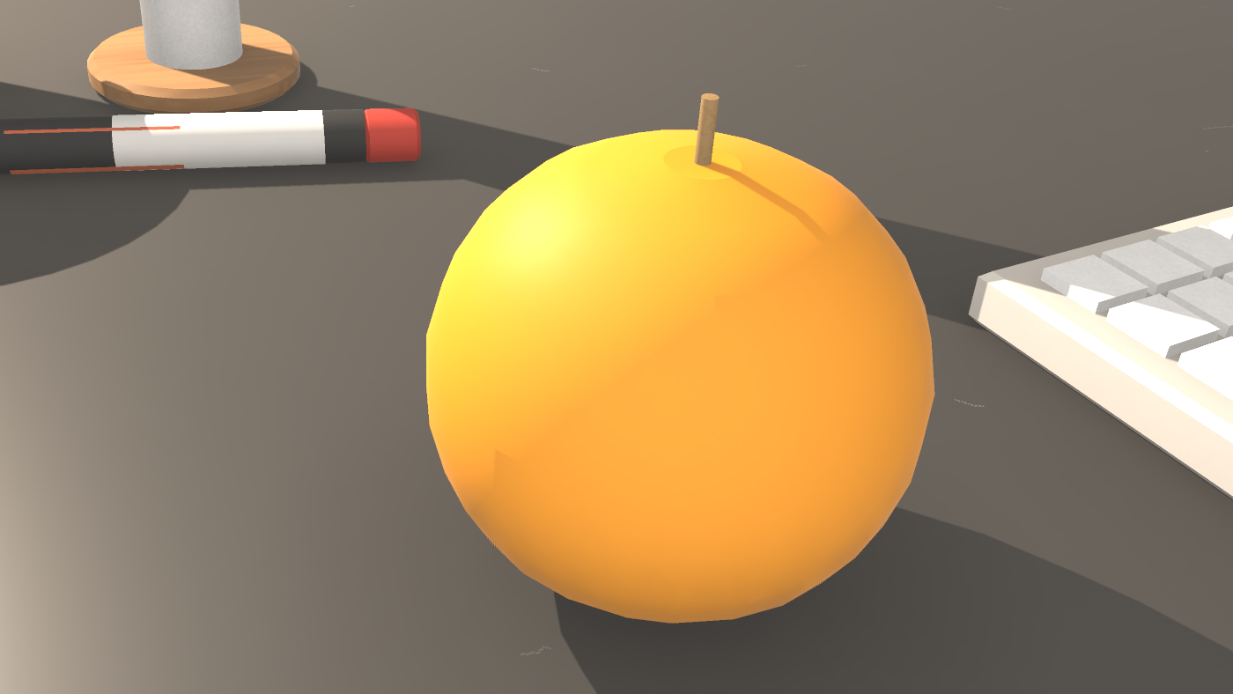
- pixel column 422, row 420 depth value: 26.3 centimetres.
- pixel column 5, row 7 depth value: 43.4 centimetres.
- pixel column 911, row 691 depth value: 21.2 centimetres.
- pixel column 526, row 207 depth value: 19.5 centimetres.
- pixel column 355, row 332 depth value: 28.7 centimetres.
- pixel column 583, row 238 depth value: 18.6 centimetres.
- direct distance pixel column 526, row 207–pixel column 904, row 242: 17.0 centimetres.
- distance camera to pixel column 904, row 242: 34.2 centimetres.
